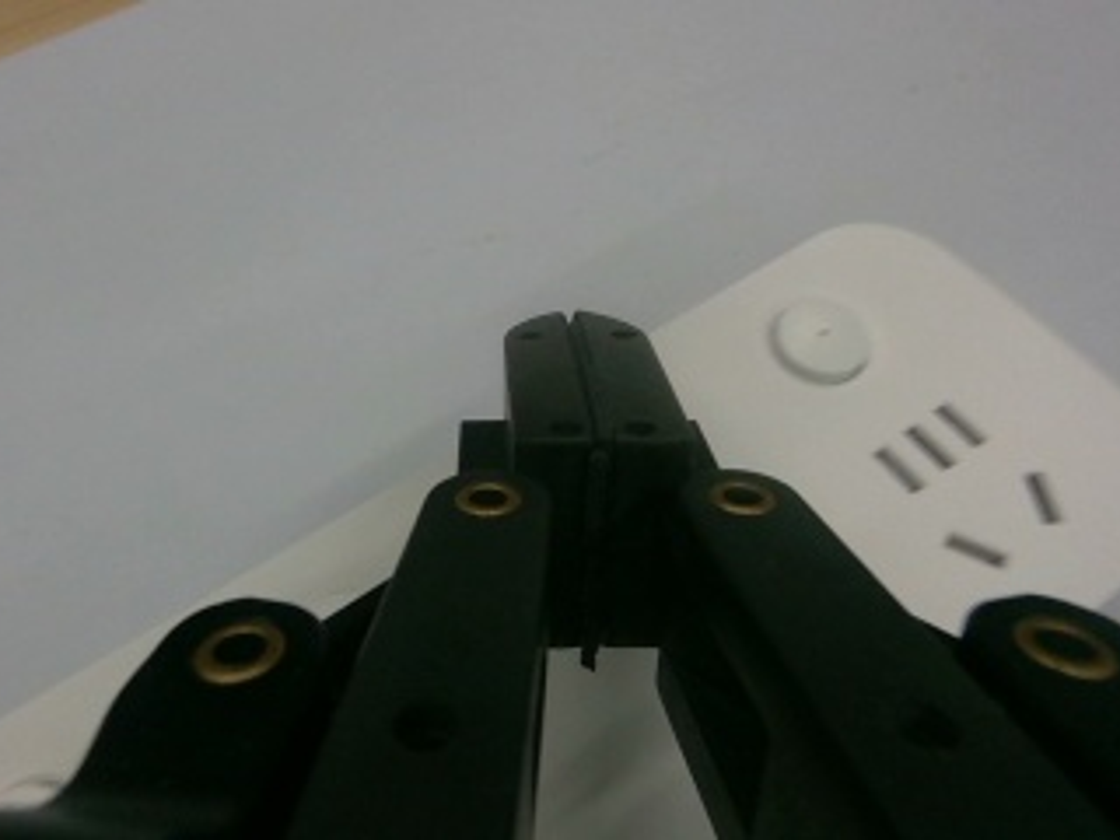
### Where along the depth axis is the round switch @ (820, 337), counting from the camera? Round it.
Approximately 12 cm.

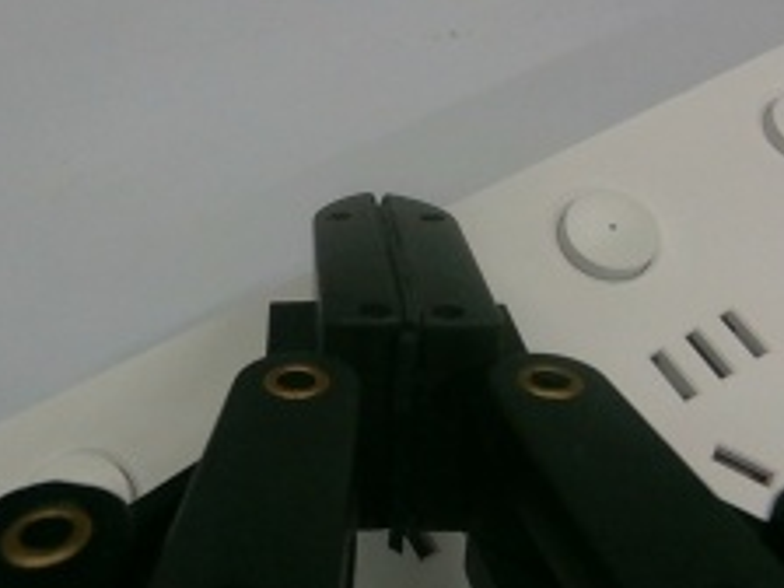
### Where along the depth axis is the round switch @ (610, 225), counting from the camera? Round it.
Approximately 12 cm.

